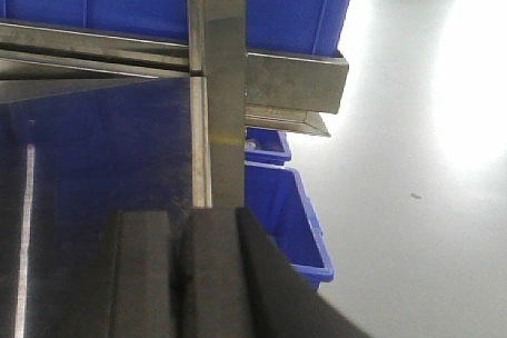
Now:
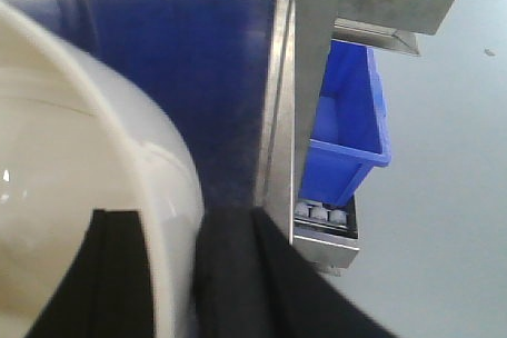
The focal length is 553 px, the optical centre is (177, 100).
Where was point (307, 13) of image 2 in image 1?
[218, 88]
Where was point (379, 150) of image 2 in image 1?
[321, 264]
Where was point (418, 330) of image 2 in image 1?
out of view
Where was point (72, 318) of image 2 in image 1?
on the gripper
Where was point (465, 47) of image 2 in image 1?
[392, 192]
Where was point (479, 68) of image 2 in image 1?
[410, 210]
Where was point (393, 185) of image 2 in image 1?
hidden
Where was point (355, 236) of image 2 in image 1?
out of view
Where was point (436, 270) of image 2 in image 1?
out of view
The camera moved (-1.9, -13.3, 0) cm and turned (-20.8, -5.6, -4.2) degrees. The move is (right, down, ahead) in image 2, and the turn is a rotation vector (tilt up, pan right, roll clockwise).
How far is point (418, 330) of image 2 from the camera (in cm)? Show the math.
Match in image 1: out of view, so can't triangulate
Estimated depth ≈ 113.8 cm
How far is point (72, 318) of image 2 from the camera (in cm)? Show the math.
Match in image 1: it moves with the camera, so can't triangulate
Estimated depth ≈ 7.7 cm
